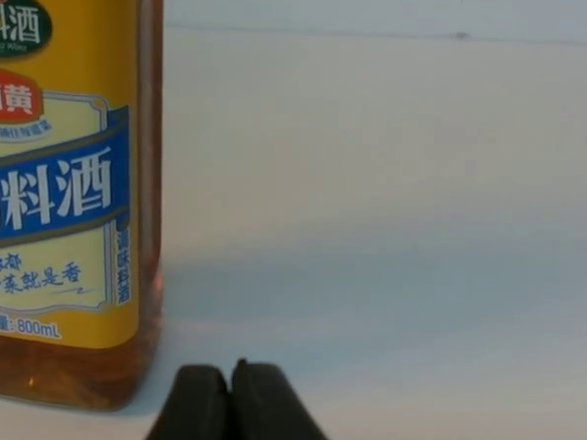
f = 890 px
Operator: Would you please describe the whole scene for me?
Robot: A bottle of amber liquid with a yellow and blue label stands on a pale, plain surface, partly cut off by the left edge. The dark tips of a gripper reach in from the bottom, and the rest of the surface in view looks empty.
Operator: What's the z-distance of the spot at pixel [395, 262] from the camera?
Robot: roughly 40.8 cm
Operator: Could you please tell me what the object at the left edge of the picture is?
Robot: A bottle of cooking wine
Operator: Estimate how far from the lens the spot at pixel [470, 399] is.
Robot: roughly 34.7 cm
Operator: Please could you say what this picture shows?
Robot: It shows a partly visible labelled bottle on a pale surface, with dark gripper fingertips at the bottom of the view.
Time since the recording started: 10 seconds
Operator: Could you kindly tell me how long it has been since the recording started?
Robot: 10 seconds
